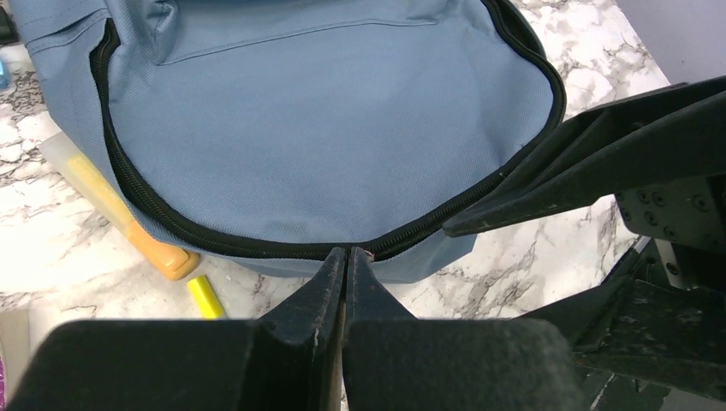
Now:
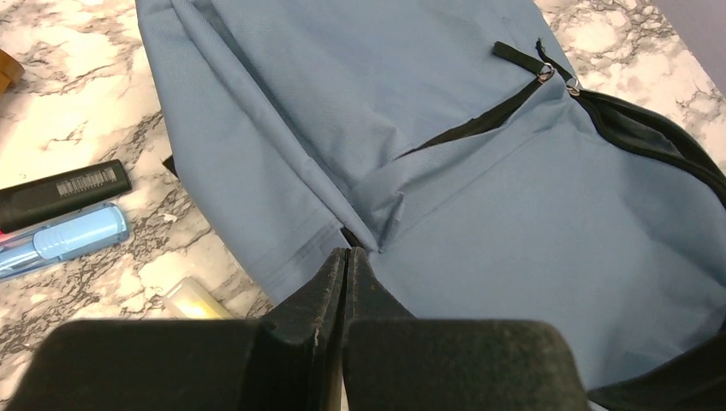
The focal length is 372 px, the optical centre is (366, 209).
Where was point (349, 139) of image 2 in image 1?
out of view
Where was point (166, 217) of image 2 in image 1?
hidden
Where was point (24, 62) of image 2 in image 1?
out of view
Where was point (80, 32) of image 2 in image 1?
out of view
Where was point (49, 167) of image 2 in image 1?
out of view
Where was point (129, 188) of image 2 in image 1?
[12, 38]
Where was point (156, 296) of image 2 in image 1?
[35, 149]
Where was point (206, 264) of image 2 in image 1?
hidden
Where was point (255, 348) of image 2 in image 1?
on the gripper
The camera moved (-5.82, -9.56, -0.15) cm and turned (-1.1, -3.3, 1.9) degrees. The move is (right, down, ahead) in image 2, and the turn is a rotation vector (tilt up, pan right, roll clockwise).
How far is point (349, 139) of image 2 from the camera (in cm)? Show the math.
In image 1: out of view, so can't triangulate
Depth ≈ 22.6 cm
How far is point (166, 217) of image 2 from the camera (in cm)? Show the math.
In image 1: hidden, so can't triangulate
Depth ≈ 26.3 cm
